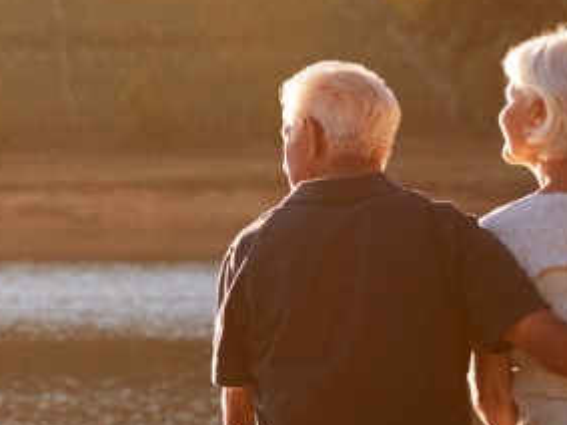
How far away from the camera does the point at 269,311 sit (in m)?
7.02

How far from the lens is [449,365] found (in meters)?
7.05

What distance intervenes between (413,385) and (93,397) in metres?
22.0

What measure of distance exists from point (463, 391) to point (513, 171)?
63.6m

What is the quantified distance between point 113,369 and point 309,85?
2534cm

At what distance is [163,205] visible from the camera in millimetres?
65973

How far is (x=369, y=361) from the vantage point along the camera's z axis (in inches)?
274

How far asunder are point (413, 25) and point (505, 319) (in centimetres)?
7197

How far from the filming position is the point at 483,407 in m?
7.30

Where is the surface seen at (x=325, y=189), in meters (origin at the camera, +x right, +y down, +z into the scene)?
(0.08, -0.04, 6.83)

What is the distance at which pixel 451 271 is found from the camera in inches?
273

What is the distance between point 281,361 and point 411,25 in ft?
238

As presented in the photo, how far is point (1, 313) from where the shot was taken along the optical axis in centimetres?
4159

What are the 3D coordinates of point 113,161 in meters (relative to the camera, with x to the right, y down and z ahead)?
(-3.72, -1.12, 76.82)

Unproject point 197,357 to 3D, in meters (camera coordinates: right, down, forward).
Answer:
(-0.83, 1.39, 33.68)

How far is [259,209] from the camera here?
6577 centimetres

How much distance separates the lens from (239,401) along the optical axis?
287 inches

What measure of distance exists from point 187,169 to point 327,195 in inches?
2630
